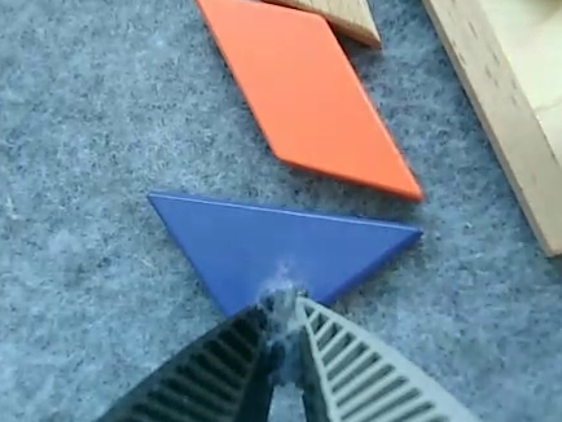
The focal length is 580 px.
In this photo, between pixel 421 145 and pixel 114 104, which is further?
pixel 114 104

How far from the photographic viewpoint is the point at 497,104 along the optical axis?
0.411ft

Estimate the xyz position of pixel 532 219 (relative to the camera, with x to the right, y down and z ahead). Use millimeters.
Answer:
(54, 2, 122)

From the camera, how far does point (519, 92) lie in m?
0.124

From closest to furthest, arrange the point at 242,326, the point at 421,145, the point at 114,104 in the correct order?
the point at 242,326
the point at 421,145
the point at 114,104

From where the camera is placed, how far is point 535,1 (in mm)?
131

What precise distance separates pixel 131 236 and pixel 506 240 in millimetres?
92

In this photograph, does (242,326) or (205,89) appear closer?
(242,326)

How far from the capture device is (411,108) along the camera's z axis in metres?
0.139

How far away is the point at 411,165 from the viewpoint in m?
0.137

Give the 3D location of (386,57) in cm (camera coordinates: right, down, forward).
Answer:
(2.6, -3.7, 14.1)

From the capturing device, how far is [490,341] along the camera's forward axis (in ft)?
0.420

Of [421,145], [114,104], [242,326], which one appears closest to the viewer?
[242,326]

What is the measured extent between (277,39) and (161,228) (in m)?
0.055

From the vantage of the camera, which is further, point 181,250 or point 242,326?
point 181,250

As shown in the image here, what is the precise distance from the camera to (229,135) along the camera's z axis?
0.490 feet

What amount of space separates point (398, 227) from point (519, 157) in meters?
0.030

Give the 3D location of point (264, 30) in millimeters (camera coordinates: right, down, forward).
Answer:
(-4, -43, 140)

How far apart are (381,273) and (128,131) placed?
0.247ft

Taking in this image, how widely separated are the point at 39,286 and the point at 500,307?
4.56 inches

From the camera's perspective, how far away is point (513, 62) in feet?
0.429

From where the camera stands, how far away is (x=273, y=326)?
116 mm

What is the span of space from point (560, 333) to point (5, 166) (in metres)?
0.146
